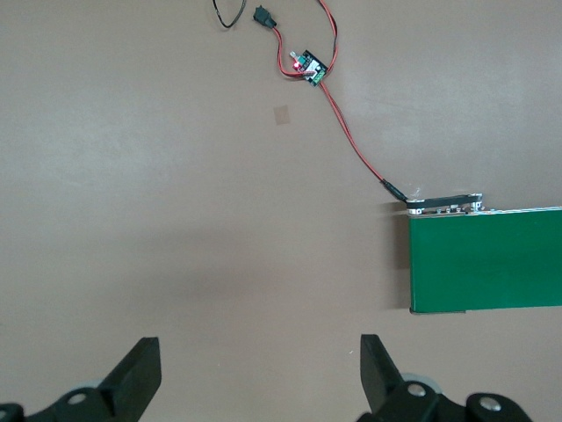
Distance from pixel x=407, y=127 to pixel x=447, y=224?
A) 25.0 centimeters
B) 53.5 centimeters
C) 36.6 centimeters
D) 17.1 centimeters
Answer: D) 17.1 centimeters
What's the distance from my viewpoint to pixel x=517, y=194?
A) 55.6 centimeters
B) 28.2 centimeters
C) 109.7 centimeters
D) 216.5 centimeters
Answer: A) 55.6 centimeters
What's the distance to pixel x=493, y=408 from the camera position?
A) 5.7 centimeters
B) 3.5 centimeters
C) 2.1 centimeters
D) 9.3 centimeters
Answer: D) 9.3 centimeters
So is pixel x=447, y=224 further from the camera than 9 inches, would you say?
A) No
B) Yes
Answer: B) Yes
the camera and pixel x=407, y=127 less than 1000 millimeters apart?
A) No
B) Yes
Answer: B) Yes
